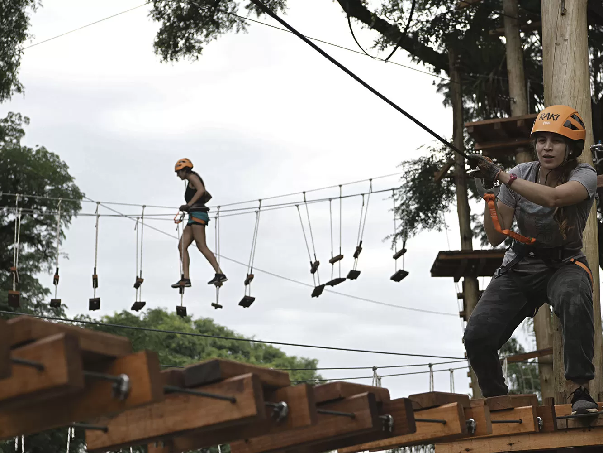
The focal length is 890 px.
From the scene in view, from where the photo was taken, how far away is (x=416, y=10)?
14.0m

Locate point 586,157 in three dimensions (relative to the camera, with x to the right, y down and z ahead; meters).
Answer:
(1.73, -0.42, 5.39)

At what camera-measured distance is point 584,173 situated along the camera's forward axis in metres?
4.02

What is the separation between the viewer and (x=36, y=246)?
21.0 m

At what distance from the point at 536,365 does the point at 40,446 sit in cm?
1289

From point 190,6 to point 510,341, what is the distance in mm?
9047

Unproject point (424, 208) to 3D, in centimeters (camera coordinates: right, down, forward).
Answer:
(216, -31, 1564)

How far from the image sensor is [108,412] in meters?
2.40

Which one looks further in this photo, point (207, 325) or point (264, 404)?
point (207, 325)

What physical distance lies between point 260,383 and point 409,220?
13.2 metres

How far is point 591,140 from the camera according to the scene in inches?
220

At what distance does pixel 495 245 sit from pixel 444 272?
26.0ft

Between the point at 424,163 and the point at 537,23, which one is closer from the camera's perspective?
the point at 537,23

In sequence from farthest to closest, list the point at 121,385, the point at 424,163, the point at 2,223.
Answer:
the point at 2,223 → the point at 424,163 → the point at 121,385

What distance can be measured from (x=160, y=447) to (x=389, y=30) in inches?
430

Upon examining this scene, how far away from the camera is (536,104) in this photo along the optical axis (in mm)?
14142

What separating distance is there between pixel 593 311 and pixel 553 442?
0.76 m

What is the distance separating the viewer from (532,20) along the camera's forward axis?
42.5 feet

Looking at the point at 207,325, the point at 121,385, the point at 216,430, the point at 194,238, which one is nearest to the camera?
the point at 121,385

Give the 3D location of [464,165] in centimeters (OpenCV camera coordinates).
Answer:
(256, -95, 1392)

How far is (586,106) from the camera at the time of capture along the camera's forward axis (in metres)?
5.42

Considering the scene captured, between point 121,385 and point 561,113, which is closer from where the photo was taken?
point 121,385

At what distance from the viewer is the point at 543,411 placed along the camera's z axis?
4.22m
